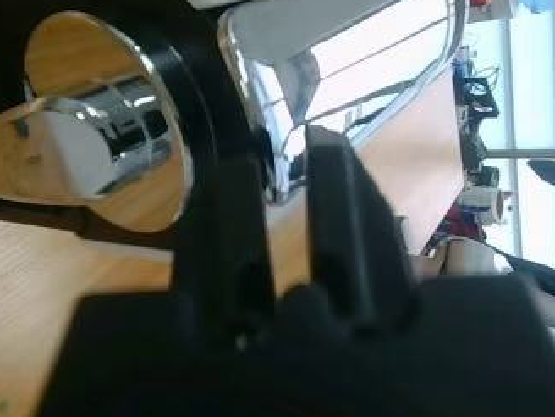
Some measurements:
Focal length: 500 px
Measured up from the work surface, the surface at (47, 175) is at 17.2 centimeters.
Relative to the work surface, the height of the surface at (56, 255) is 0.0 centimeters.
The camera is 29.6 centimeters above the work surface.
